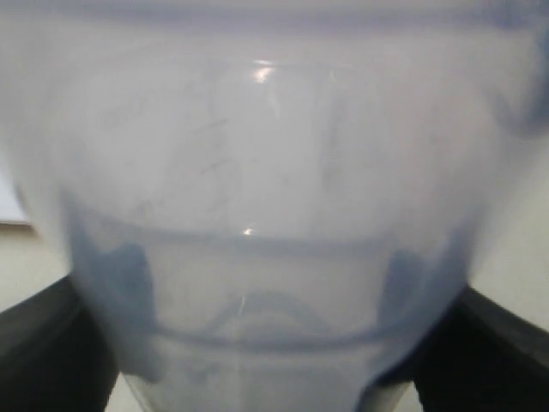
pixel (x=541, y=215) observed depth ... 22.1 cm
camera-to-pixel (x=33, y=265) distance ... 19.7 cm
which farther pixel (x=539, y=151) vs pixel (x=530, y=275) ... pixel (x=539, y=151)
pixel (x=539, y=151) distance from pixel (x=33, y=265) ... 28.6 cm
